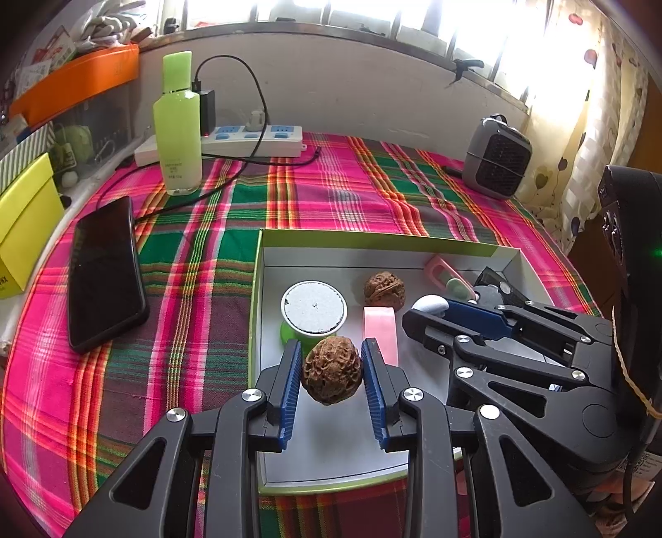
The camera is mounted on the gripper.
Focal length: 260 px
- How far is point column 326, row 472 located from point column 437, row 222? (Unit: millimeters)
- approximately 256 mm
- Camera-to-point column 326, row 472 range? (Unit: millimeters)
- approximately 103 mm
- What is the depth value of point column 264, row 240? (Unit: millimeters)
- approximately 162 mm
